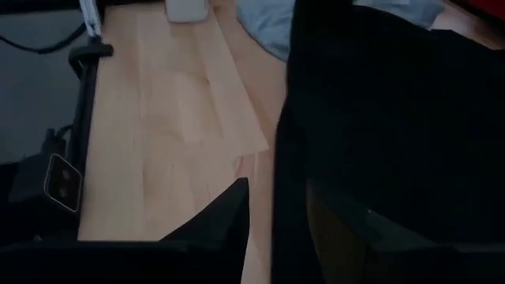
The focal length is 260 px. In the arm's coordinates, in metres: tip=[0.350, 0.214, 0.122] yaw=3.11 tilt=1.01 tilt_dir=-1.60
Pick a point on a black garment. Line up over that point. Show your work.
Black garment: at (391, 128)
Where the gripper would land: (266, 261)
Offset right in the picture ≈ 0.151 m
Offset up in the picture ≈ 0.146 m
Picture right, in the arm's axes = (cos(yaw), sin(yaw)) = (cos(3.11), sin(3.11)) = (-1.000, 0.032)
Picture up, in the arm's axes = (-sin(yaw), cos(yaw)) = (-0.032, -1.000)
Move = offset right × picture right + offset up × picture up = 0.151 × (-1.000, 0.032) + 0.146 × (-0.032, -1.000) = (-0.156, -0.141) m
Target = tip + move = (0.350, 0.214) + (-0.156, -0.141) = (0.194, 0.073) m
Length of the move = √((-0.156)² + (-0.141)²) = 0.210 m
Lined up before the move (within 0.02 m)? 0.210 ≥ 0.02, so no
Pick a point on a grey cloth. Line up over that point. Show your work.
Grey cloth: at (265, 15)
Where the gripper would land: (266, 261)
Offset right in the picture ≈ 0.008 m
Offset up in the picture ≈ 0.389 m
Picture right, in the arm's axes = (cos(yaw), sin(yaw)) = (cos(3.11), sin(3.11)) = (-1.000, 0.032)
Picture up, in the arm's axes = (-sin(yaw), cos(yaw)) = (-0.032, -1.000)
Move = offset right × picture right + offset up × picture up = 0.008 × (-1.000, 0.032) + 0.389 × (-0.032, -1.000) = (-0.020, -0.389) m
Target = tip + move = (0.350, 0.214) + (-0.020, -0.389) = (0.330, -0.175) m
Length of the move = √((-0.020)² + (-0.389)²) = 0.390 m
Lined up before the move (within 0.02 m)? 0.390 ≥ 0.02, so no
